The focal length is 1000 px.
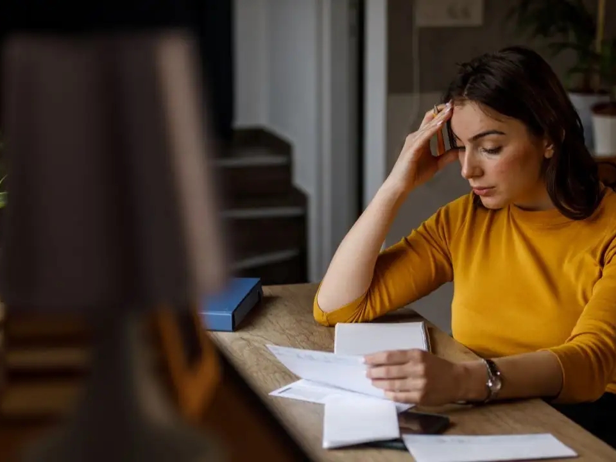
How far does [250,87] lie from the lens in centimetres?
543

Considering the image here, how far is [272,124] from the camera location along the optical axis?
533 centimetres

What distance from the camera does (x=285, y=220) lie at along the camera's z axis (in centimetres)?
445

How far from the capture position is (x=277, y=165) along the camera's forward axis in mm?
4784

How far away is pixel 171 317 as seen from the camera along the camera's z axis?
32 centimetres

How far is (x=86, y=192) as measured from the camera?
0.30 meters

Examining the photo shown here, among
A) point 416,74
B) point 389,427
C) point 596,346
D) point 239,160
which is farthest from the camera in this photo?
point 239,160

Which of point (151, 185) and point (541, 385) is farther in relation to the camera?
point (541, 385)

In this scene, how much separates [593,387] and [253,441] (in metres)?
1.05

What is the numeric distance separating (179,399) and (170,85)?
102 mm

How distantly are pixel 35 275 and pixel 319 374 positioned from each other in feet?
3.07

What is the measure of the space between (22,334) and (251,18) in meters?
5.14

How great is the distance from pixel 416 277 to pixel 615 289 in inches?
14.4

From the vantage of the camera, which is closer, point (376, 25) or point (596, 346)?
point (596, 346)

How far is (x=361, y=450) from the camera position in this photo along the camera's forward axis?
107cm

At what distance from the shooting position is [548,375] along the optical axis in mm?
1264

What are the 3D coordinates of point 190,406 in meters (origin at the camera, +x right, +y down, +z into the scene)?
(-0.04, 0.06, 0.33)

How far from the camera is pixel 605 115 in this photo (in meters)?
3.17

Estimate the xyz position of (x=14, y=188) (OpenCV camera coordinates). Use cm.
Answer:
(-9, -1, 30)

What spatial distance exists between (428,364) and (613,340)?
31 centimetres

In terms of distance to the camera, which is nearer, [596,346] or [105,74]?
[105,74]

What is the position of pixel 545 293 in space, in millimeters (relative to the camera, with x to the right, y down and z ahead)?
(367, 97, 1547)

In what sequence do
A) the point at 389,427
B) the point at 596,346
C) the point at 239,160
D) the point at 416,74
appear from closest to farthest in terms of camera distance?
the point at 389,427
the point at 596,346
the point at 416,74
the point at 239,160
